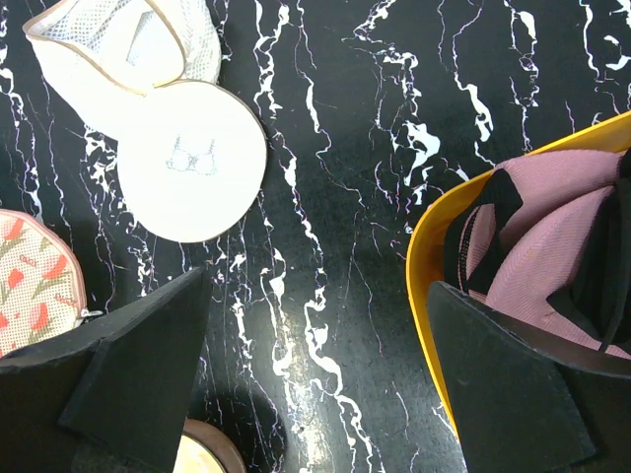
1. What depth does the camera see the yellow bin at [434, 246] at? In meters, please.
Its depth is about 0.241 m.
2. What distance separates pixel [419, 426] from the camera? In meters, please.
Estimated at 0.332 m.
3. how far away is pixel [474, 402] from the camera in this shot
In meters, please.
About 0.104 m from the camera.
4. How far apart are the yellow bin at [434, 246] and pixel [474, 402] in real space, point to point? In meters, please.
They're about 0.146 m apart.
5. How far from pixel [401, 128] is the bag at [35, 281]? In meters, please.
0.396 m or so.
